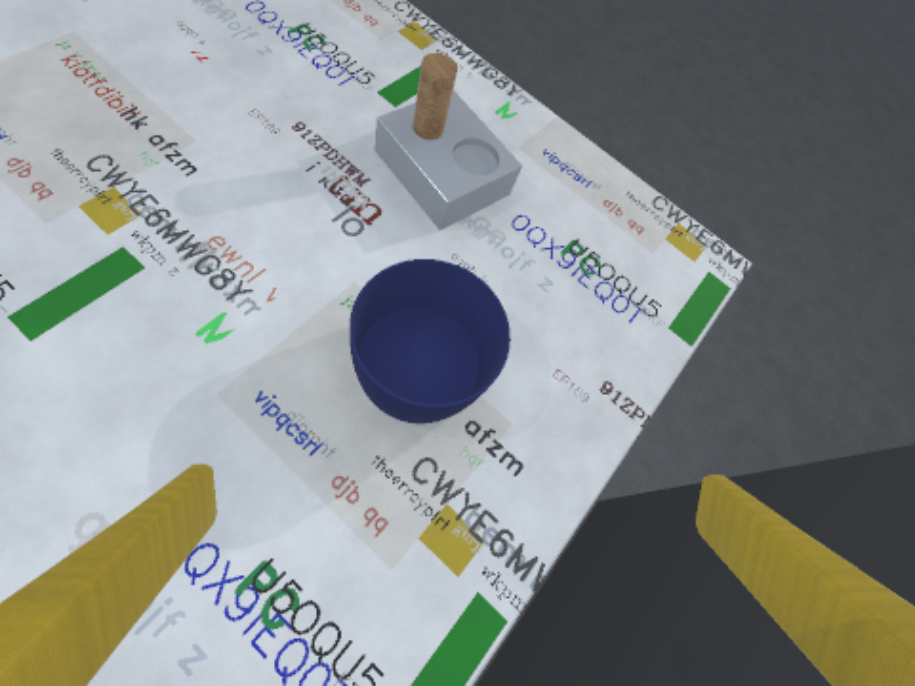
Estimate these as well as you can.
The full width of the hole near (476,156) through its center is 40 mm.
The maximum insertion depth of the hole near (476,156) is 7 mm.
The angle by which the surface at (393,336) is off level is 0 deg.
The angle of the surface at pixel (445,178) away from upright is 89 deg.
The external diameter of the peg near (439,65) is 26 mm.
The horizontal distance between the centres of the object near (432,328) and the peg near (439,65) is 195 mm.
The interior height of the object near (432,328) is 58 mm.
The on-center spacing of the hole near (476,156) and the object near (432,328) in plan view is 176 mm.
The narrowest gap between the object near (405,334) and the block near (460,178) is 72 mm.
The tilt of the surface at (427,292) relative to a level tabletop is 84 deg.
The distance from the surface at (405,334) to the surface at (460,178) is 135 mm.
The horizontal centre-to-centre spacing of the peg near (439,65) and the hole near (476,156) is 47 mm.
